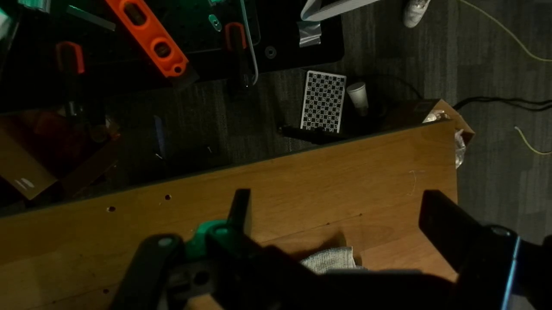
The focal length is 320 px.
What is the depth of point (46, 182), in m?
1.02
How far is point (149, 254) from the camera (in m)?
0.10
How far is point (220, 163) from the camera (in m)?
1.39
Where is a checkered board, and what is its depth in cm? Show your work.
Location: (324, 85)
Opposite edges: (303, 99), (343, 104)
Size in the image = √((343 − 303)² + (104 − 99)²) = 40 px
Real size ≈ 19.8 cm
Distance from the camera = focal length × real size ÷ size in the image = 320 × 19.8 ÷ 40 = 158.4 cm
